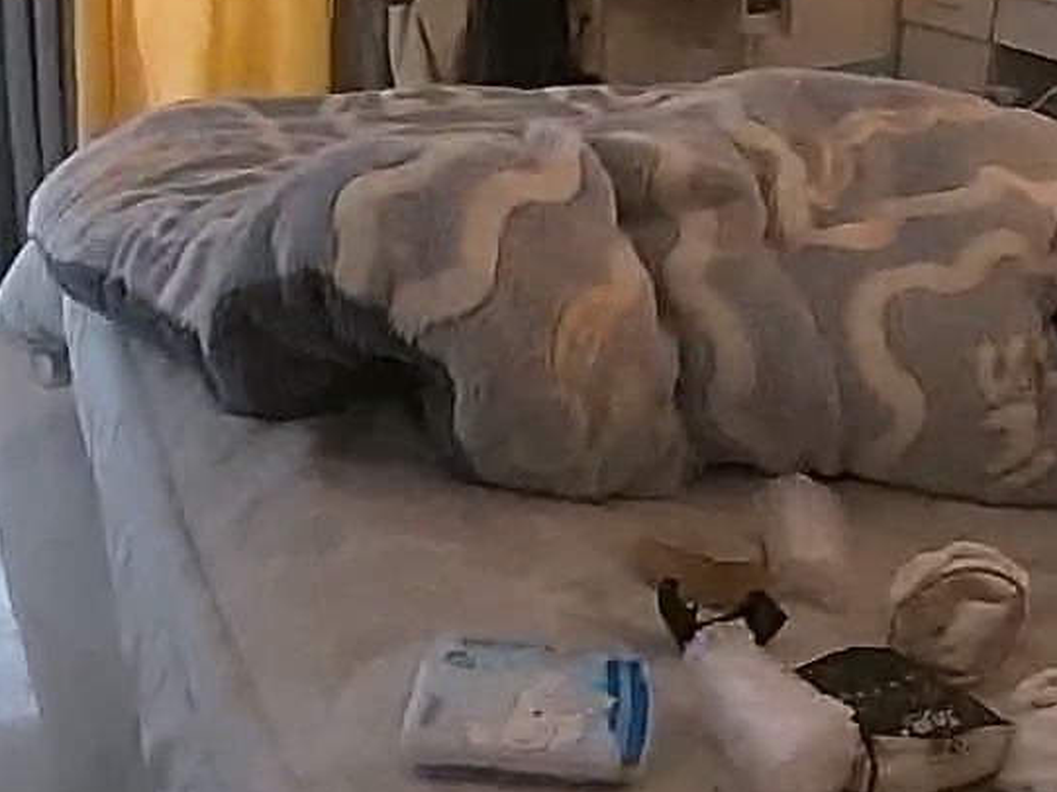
- If the blue-white wipes pack and the cardboard tape core traded places, would the cardboard tape core end up to the right or left of the blue-white wipes pack? Answer in JSON.
- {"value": "left"}
- Put a dot at the midpoint of the blue-white wipes pack and the dark wrapper: is the dark wrapper to the dot's right or left? Answer in JSON.
- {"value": "right"}
